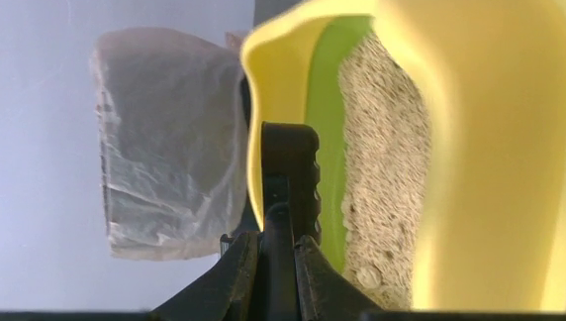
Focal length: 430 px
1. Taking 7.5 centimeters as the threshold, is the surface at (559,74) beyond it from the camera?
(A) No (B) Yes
(B) Yes
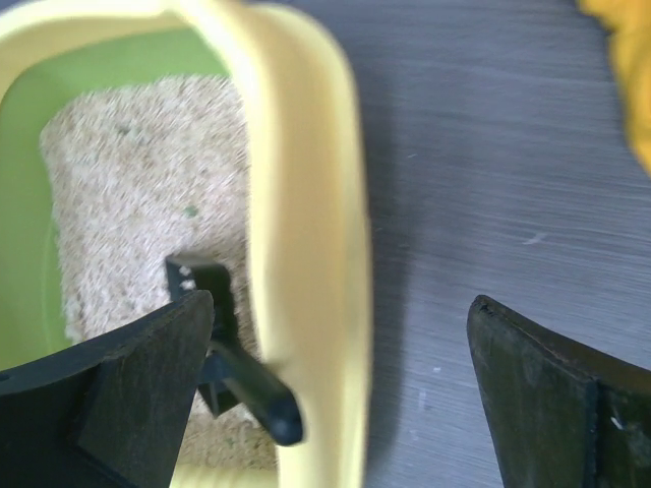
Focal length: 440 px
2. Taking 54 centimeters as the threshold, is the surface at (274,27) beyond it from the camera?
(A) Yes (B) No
(B) No
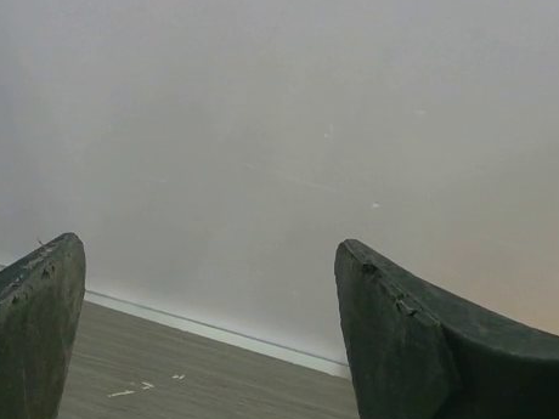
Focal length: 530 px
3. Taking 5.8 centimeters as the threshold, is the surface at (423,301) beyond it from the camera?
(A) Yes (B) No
(A) Yes
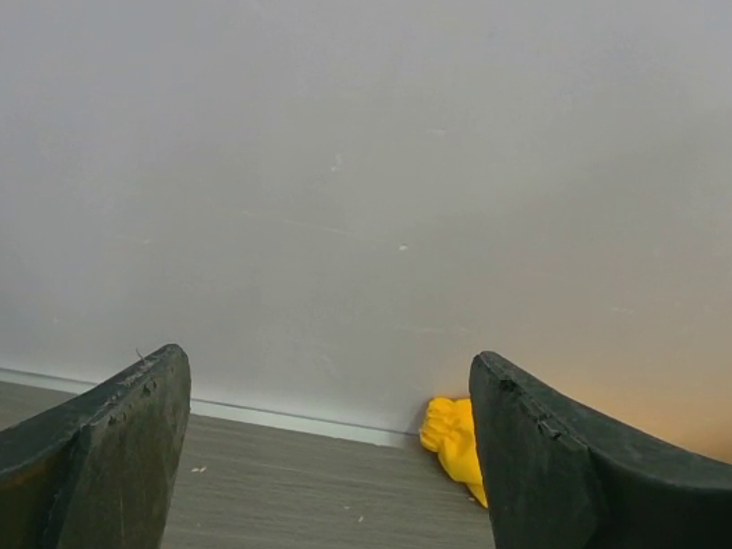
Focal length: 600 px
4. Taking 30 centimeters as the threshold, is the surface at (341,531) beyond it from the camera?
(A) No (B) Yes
(B) Yes
